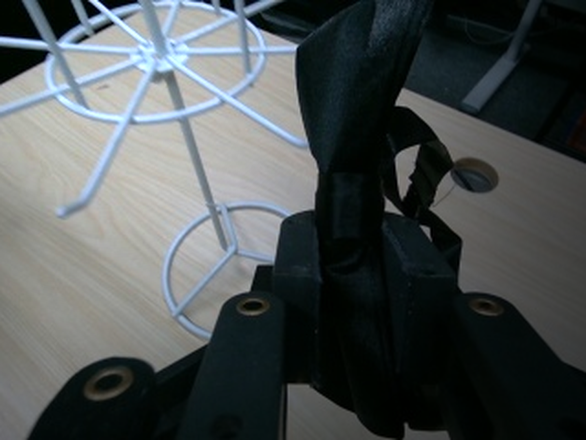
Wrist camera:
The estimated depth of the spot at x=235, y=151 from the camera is 43.4 cm.
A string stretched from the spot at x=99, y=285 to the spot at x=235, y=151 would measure 18.7 cm.
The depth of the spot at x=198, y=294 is 34.1 cm.
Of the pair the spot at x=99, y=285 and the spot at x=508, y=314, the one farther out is the spot at x=99, y=285.
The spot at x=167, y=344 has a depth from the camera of 31.9 cm.
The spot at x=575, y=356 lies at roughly 29.8 cm from the camera.
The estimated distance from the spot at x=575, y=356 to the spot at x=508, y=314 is 30.7 cm.
